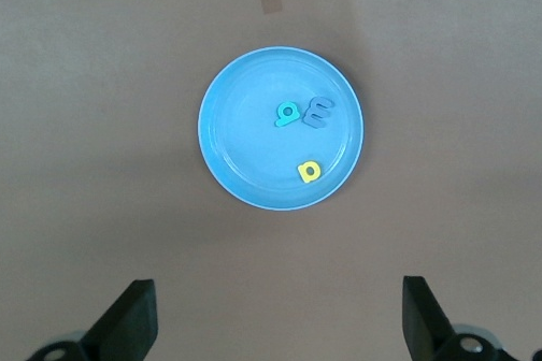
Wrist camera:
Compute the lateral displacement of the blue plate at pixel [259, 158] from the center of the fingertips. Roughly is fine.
51 mm to the left

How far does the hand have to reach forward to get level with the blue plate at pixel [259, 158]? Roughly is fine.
360 mm

